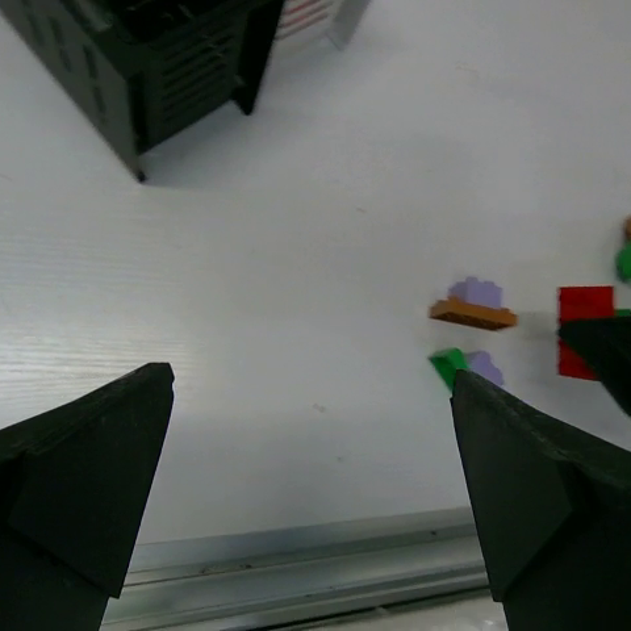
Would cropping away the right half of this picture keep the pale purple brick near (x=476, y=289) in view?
No.
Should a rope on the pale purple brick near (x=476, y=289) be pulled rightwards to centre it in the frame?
No.
